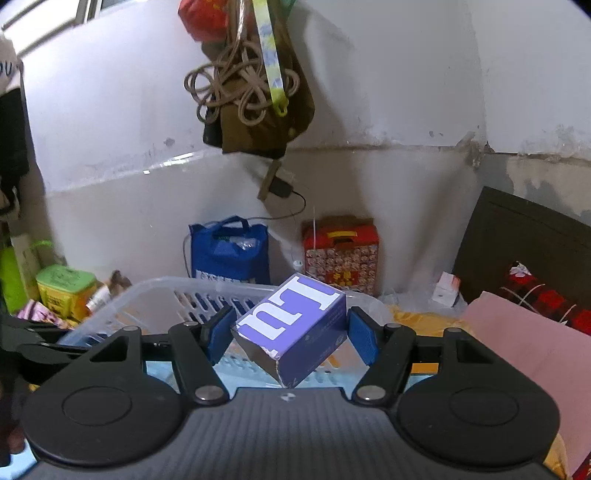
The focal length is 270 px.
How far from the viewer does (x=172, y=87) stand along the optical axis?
2.309 feet

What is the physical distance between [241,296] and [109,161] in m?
0.834

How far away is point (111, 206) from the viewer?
2.653ft

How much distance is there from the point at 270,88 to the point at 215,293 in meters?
0.449

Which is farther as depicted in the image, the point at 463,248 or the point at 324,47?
the point at 463,248

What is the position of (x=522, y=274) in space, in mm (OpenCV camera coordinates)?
(683, 78, 603)

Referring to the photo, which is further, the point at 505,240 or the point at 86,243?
the point at 86,243

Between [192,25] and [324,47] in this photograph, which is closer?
[192,25]

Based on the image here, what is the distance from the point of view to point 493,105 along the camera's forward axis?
2.413 feet

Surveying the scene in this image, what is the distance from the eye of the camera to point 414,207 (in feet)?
3.005

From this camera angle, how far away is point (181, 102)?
726 millimetres

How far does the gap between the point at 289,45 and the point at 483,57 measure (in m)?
0.824

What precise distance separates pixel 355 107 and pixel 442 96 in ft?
1.155

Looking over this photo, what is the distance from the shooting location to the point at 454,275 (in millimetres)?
964

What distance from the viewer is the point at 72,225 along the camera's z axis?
81.2cm

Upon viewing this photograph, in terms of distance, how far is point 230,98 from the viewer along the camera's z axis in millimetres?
550

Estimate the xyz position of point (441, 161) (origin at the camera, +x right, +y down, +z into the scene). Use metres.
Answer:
(0.539, -0.314, 0.859)
